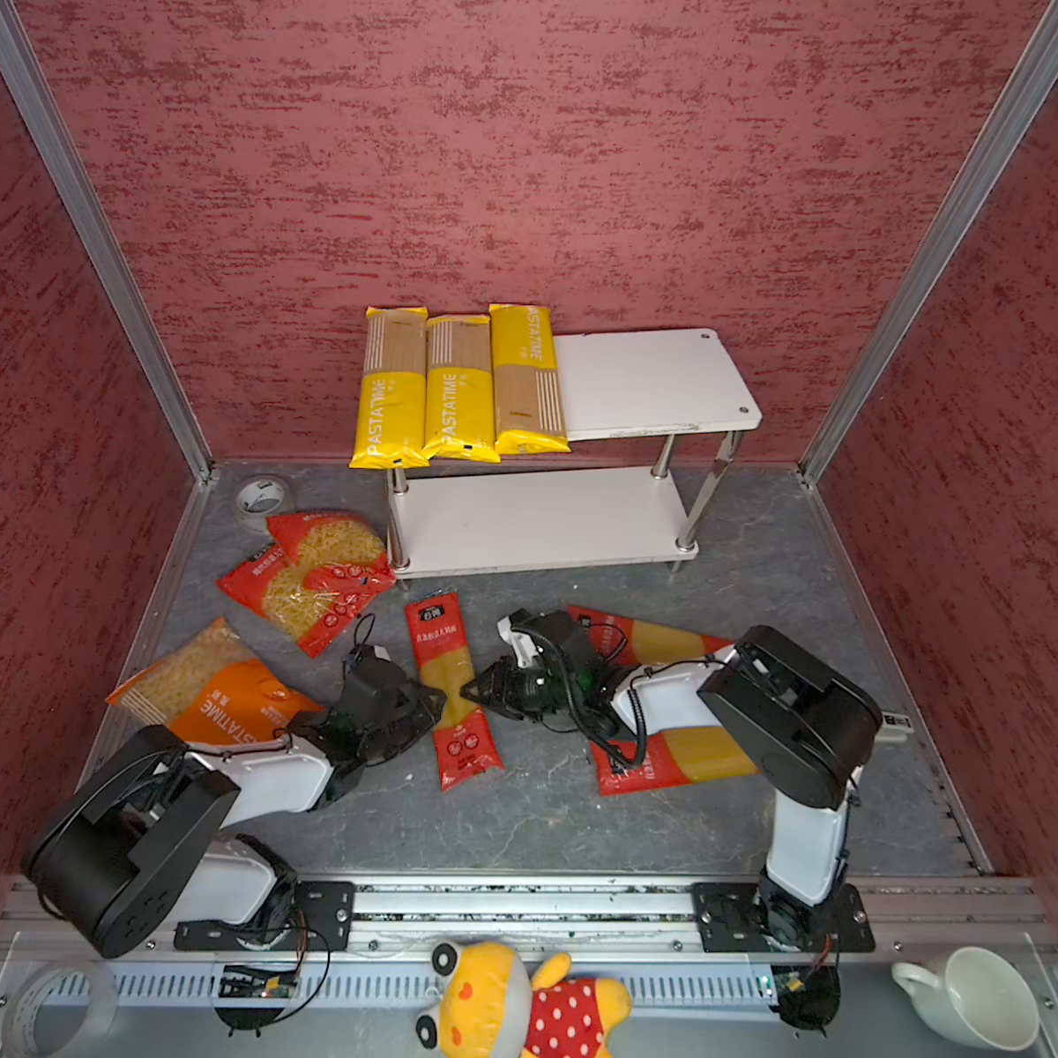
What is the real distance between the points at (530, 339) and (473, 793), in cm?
61.9
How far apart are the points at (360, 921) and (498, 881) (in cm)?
17.3
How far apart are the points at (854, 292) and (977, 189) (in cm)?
18.3
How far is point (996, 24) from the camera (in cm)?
73.4
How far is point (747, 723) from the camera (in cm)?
50.7
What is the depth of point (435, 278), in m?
0.961
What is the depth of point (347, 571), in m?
0.961
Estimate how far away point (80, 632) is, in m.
0.898
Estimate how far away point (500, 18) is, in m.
0.715
